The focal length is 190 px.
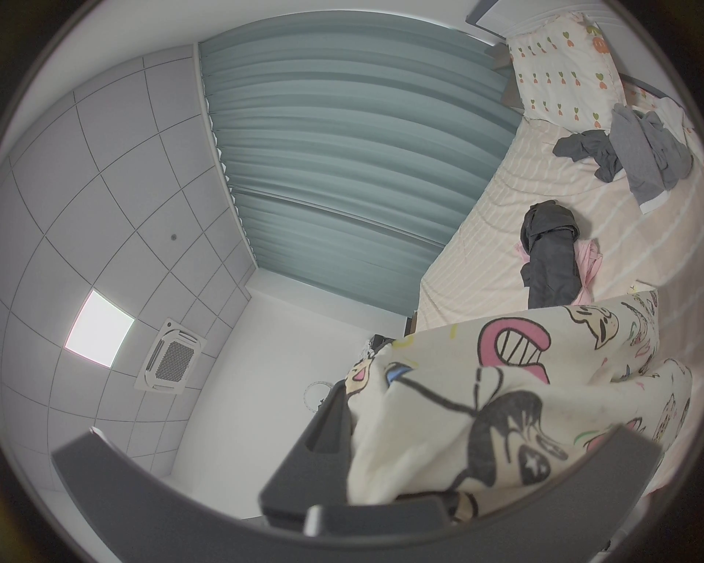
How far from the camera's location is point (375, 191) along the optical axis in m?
1.58

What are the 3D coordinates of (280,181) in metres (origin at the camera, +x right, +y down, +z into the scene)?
(-0.734, -1.045, 1.757)

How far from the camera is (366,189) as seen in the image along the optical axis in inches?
62.61

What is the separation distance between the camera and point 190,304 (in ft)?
6.47

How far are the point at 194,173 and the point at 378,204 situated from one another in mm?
1948

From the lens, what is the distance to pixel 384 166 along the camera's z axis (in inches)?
54.10

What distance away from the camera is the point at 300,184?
1.73 meters

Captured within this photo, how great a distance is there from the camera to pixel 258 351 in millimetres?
2915

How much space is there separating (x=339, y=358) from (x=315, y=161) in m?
2.76

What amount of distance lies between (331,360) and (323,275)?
4.549ft

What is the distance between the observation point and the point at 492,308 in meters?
0.71

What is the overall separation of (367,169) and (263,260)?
245.5 centimetres

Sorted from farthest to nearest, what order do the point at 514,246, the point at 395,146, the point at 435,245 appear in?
1. the point at 435,245
2. the point at 395,146
3. the point at 514,246

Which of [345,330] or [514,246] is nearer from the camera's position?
[514,246]

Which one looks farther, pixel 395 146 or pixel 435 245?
pixel 435 245

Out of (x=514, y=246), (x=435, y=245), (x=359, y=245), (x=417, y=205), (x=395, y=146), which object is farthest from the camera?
(x=359, y=245)

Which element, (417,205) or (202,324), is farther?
(202,324)

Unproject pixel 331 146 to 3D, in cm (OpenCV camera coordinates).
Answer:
(-16.5, -111.0, 135.1)

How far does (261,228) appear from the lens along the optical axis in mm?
2443

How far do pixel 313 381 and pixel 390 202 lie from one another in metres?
2.74

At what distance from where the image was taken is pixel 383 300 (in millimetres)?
2968

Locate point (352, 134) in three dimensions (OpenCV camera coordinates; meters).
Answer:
(0.006, -1.133, 1.229)

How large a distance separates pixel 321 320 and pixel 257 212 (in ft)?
6.37
